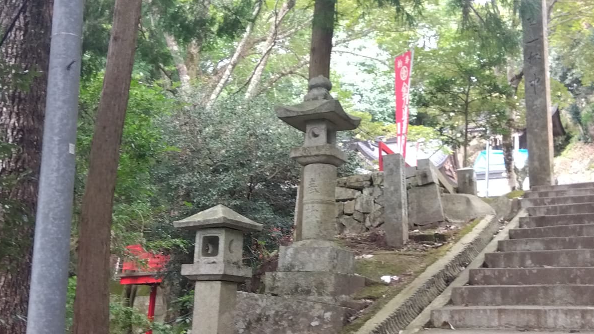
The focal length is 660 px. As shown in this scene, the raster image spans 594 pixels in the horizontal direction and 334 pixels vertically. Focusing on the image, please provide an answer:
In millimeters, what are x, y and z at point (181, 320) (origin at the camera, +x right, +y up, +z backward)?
(-1467, -1984, -8876)

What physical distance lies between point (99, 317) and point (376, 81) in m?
19.3

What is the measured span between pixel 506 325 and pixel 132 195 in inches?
217

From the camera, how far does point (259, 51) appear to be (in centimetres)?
1714

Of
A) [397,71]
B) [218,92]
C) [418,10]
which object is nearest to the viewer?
[418,10]

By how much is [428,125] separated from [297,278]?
7.79 metres

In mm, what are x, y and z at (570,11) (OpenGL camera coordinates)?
(5998, 3413, -13852)

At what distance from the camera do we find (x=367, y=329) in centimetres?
513

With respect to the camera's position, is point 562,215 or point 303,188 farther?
point 562,215

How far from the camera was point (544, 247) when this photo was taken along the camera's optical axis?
6.83m

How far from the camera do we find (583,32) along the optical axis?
15.6 metres

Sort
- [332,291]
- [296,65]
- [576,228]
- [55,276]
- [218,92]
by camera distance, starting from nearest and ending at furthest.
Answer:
[55,276] < [332,291] < [576,228] < [218,92] < [296,65]

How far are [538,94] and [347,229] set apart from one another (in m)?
3.95

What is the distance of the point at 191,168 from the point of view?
34.2ft

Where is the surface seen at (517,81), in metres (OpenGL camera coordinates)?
(5.02, 1.94, -14.53)

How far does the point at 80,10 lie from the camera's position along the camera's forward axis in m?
5.20

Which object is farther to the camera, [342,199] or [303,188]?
[342,199]

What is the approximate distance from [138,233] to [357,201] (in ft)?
10.2

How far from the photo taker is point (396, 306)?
5513mm

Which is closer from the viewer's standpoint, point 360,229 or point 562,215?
point 562,215

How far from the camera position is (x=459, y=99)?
11.1m

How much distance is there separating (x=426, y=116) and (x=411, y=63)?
1.22m

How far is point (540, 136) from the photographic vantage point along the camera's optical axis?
10.4 meters
